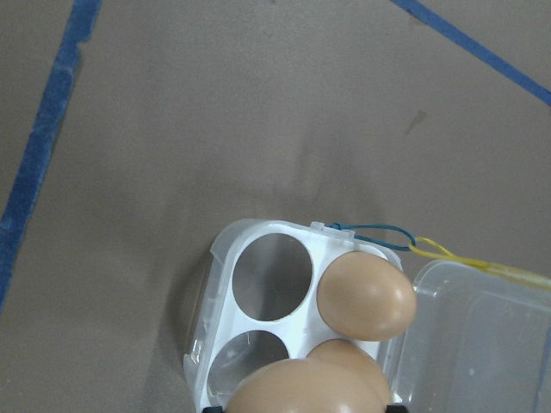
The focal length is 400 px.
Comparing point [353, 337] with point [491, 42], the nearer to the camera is point [353, 337].
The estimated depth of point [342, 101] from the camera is 24 centimeters.
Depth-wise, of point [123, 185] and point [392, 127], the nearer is point [123, 185].
